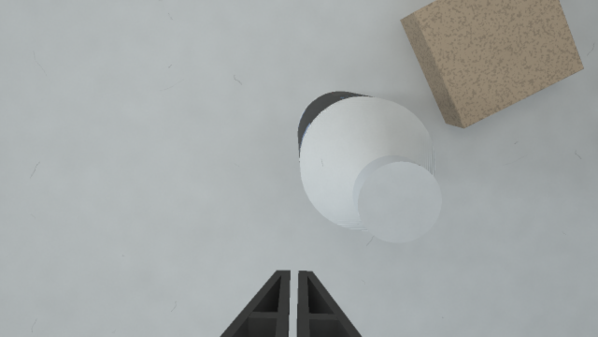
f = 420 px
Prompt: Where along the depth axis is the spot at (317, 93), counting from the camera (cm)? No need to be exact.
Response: 36 cm

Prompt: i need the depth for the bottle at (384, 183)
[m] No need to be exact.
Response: 0.15 m

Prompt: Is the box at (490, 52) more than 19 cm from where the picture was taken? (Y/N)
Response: Y

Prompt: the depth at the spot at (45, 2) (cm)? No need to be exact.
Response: 34 cm

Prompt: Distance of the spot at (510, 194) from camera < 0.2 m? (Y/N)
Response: N

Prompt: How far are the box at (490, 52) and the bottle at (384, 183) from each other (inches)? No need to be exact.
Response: 8 in

